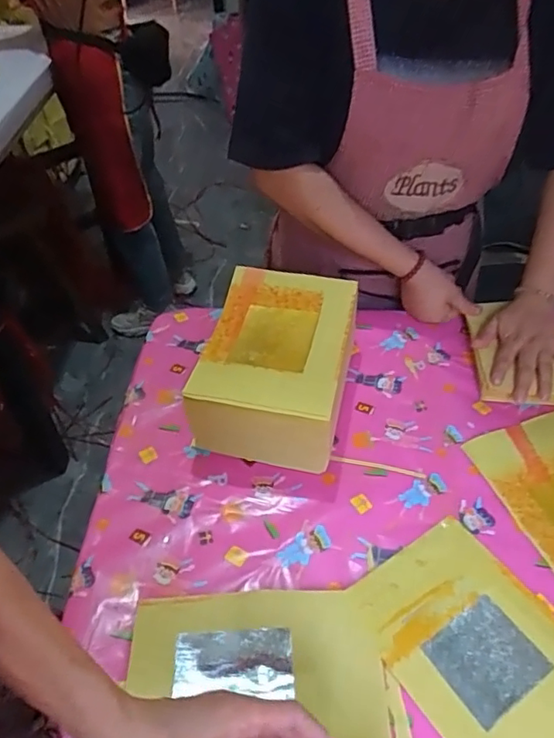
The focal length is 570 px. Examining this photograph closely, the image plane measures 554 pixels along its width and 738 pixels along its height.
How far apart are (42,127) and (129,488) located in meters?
2.219

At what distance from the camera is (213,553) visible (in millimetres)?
604

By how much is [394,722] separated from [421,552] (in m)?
0.157

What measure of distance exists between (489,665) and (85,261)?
5.614ft

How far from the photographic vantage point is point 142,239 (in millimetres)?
1822

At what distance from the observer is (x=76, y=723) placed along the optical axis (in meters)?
0.336

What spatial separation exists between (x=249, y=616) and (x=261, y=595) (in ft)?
0.075

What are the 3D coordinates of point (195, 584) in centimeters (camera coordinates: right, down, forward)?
(-8.3, 21.9, 58.0)

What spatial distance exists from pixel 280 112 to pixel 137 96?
0.769 m

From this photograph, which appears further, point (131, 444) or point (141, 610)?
point (131, 444)

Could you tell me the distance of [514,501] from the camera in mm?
633

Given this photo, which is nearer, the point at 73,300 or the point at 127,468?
the point at 127,468

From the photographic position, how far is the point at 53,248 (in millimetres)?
1844

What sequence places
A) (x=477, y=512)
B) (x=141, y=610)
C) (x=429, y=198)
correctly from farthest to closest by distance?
(x=429, y=198), (x=477, y=512), (x=141, y=610)

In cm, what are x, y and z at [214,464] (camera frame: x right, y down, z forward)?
(-7.4, 11.3, 67.9)

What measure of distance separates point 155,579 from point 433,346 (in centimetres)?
47.3

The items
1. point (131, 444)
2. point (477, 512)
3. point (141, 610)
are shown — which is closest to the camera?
point (141, 610)

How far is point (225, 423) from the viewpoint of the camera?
646 millimetres

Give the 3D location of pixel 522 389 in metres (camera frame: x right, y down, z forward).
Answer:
(0.300, 0.025, 0.698)

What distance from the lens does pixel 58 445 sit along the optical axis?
1.569 meters

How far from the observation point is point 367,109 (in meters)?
0.700

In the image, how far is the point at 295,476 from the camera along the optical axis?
669mm

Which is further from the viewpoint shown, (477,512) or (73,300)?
(73,300)
